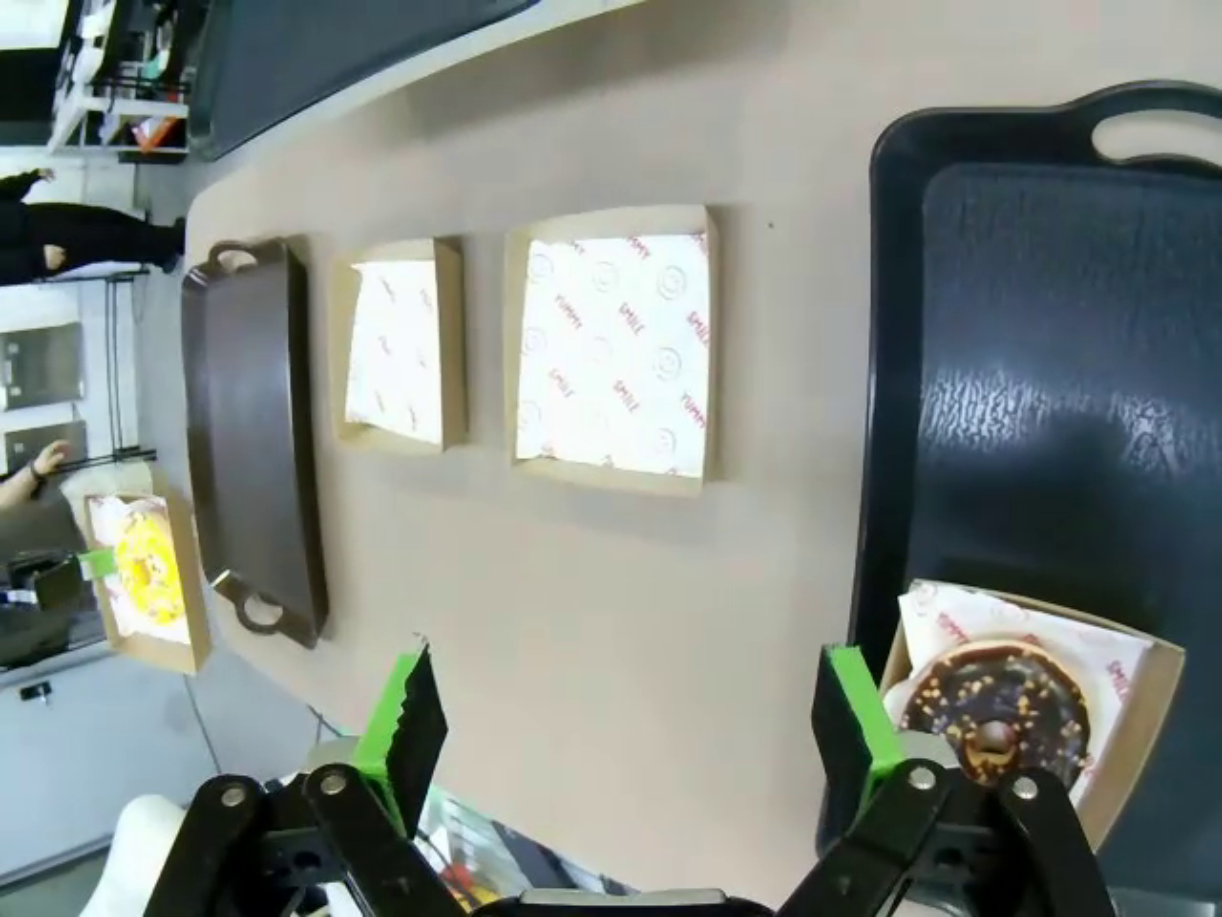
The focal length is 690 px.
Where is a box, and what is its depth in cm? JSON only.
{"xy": [608, 287], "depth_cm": 38.5}
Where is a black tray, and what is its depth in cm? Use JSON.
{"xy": [1045, 438], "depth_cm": 26.3}
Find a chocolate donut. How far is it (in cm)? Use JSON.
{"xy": [1007, 707], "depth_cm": 25.9}
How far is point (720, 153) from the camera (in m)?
0.335
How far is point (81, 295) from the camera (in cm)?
298.1
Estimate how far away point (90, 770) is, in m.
2.936
